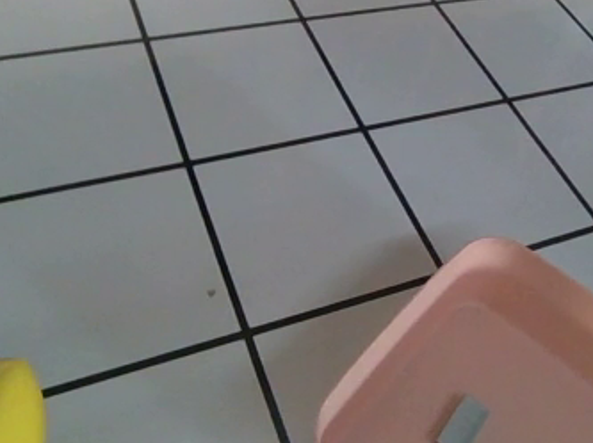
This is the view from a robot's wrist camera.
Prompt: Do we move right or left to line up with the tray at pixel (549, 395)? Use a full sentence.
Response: Compared with the jaws, the tray at pixel (549, 395) is off to the right.

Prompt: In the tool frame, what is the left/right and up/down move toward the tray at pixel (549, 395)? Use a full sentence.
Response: To line the gripper up with the tray at pixel (549, 395) in its own frame, it should move 7.8 cm right and 16.5 cm down.

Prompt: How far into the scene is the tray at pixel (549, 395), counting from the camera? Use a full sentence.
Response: The tray at pixel (549, 395) sits 30.8 cm from the camera.

